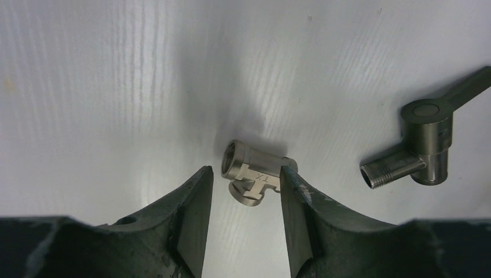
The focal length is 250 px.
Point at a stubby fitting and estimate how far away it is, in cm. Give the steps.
Pixel: (251, 166)
Edge pixels: (246, 204), (264, 152)
Size in the image = sqrt((264 - 246)**2 + (204 - 152)**2) = 55 px
Physical size ~ 3.7 cm
Distance from the camera = focal length * physical size / size in the image = 250 * 3.7 / 55 = 16.8 cm
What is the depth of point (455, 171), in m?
0.23
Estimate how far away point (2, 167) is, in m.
0.15
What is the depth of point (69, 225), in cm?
3.5
